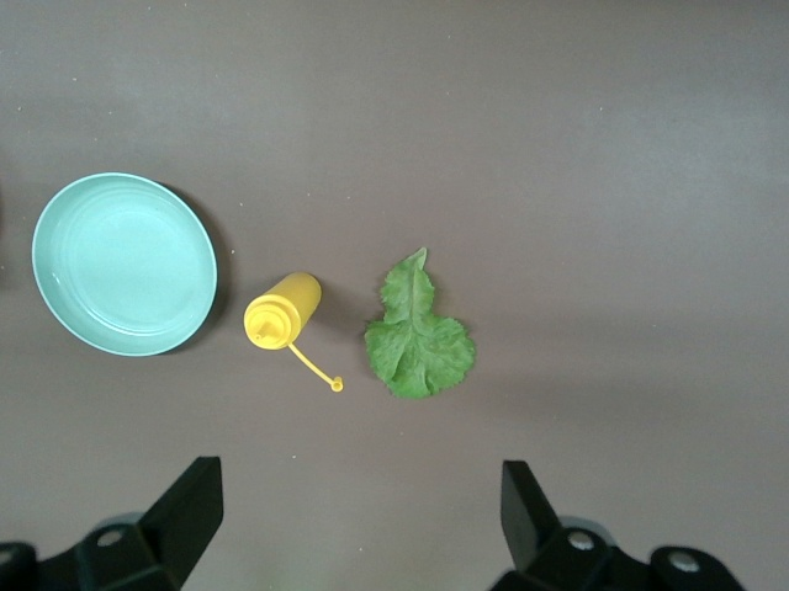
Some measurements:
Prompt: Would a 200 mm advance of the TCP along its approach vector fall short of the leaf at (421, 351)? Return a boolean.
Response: true

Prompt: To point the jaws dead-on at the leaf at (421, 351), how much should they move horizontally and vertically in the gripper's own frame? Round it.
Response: right 0.04 m / down 0.04 m

